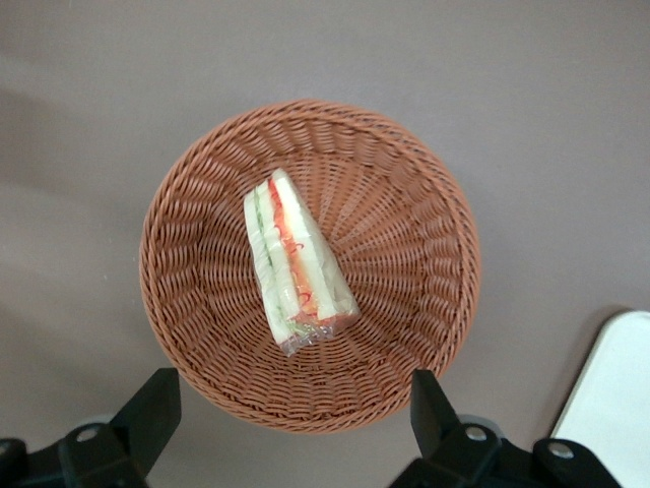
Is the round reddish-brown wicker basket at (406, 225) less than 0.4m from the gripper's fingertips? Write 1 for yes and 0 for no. 1
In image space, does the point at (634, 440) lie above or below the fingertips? below
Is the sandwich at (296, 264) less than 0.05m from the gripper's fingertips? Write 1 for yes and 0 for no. 0
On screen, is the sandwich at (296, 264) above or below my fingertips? above
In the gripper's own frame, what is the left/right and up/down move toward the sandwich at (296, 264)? left by 0.010m, up by 0.021m
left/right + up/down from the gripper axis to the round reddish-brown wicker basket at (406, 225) right by 0.087m, up by 0.040m
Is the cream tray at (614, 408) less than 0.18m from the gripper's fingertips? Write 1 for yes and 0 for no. 0
